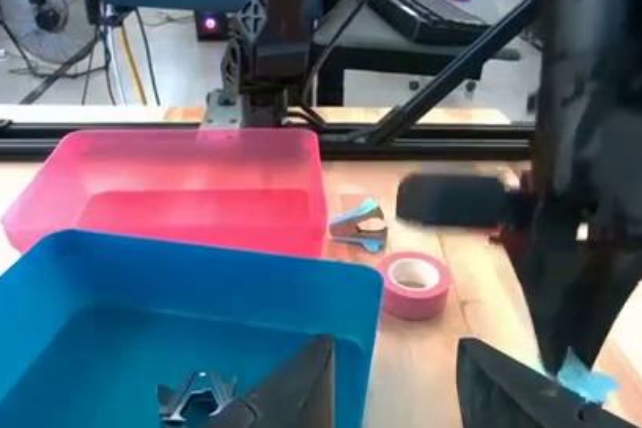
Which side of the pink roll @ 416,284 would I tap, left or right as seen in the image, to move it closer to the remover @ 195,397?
right

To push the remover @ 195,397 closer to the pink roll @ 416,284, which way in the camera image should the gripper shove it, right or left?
right

